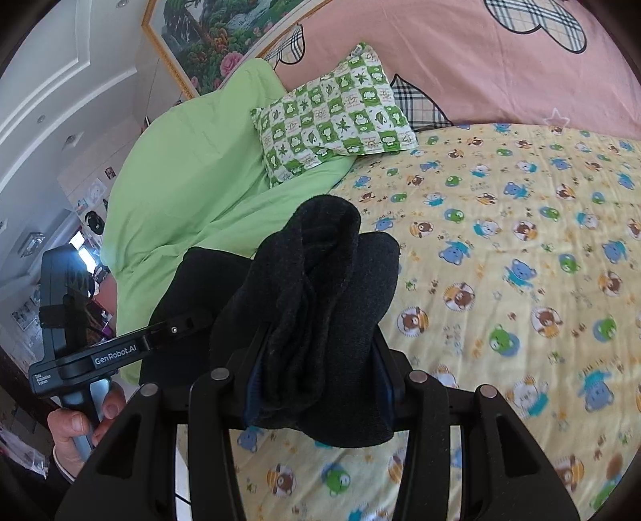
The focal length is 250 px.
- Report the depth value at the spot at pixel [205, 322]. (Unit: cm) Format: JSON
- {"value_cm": 18.3}
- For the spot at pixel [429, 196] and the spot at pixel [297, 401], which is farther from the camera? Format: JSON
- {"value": "spot at pixel [429, 196]"}
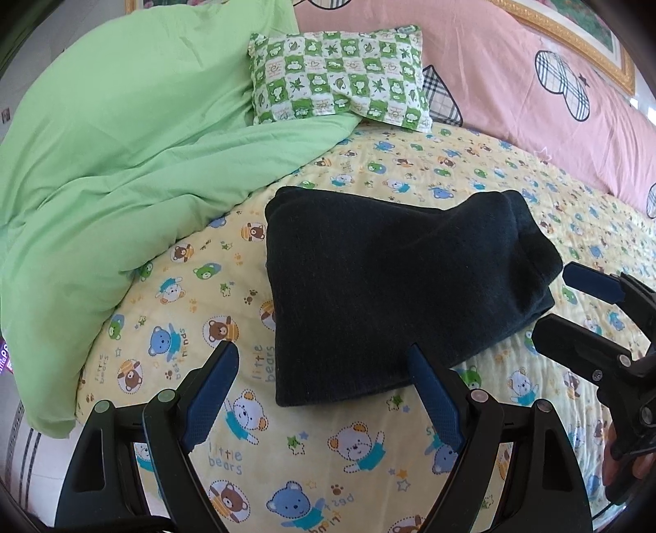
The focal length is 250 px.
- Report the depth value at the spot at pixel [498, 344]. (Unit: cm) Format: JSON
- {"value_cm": 18.4}
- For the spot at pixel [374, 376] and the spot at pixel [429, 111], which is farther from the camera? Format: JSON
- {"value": "spot at pixel [429, 111]"}
